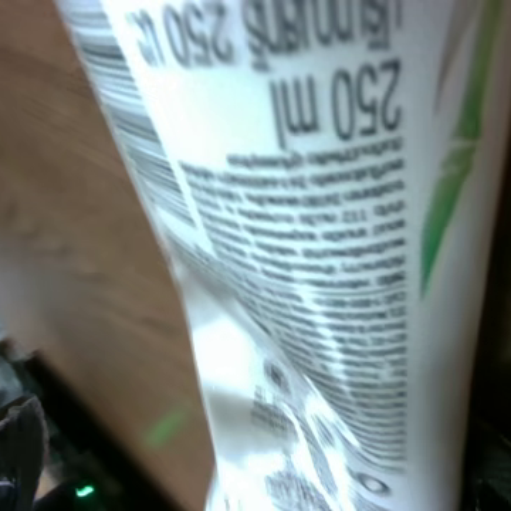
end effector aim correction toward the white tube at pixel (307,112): right by 7 mm / up by 64 mm
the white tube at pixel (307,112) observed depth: 52 mm
